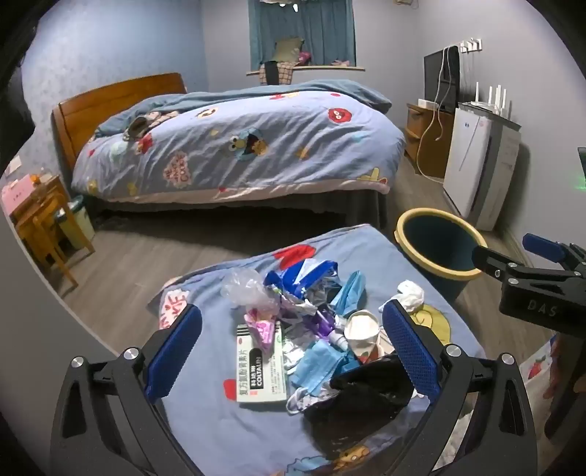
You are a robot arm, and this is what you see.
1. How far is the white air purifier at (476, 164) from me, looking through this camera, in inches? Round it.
29in
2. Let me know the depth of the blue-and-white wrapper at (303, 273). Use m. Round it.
0.36m
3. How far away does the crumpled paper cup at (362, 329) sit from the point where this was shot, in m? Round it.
0.28m
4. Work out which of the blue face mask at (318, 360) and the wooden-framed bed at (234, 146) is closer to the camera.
The blue face mask
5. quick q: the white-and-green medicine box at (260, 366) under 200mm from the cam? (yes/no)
No
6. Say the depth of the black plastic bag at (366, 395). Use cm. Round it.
18cm
